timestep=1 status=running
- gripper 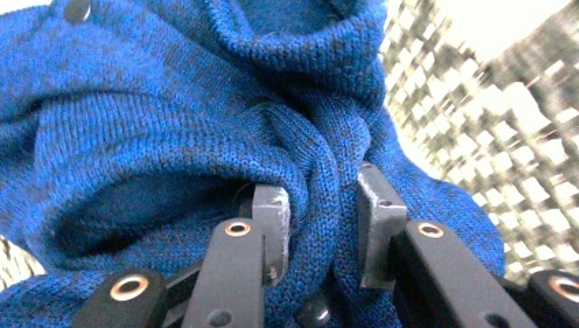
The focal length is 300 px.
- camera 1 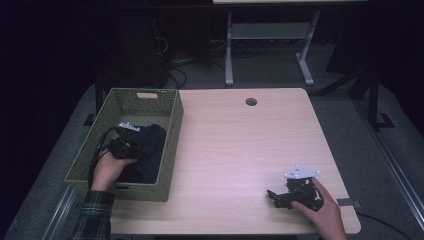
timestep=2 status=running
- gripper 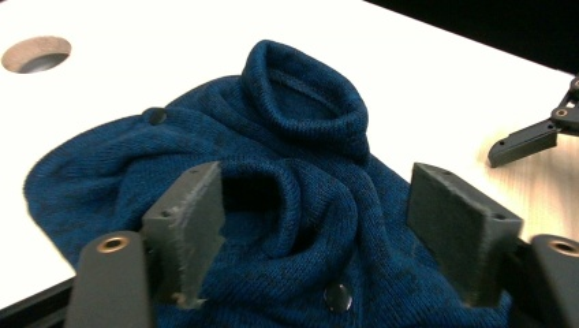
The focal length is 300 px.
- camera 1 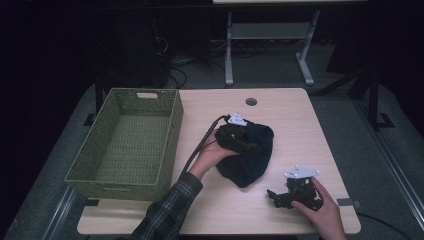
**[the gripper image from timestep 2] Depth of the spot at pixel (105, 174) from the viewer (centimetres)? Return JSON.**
{"estimate_cm": 14.5}

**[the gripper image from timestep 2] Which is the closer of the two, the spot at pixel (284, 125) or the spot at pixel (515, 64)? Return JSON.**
{"estimate": "spot at pixel (284, 125)"}

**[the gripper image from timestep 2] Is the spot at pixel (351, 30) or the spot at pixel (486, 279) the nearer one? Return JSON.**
{"estimate": "spot at pixel (486, 279)"}

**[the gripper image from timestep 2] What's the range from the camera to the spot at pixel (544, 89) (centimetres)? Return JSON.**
{"estimate_cm": 28.0}

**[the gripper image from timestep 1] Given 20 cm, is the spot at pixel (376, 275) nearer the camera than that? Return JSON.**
{"estimate": true}

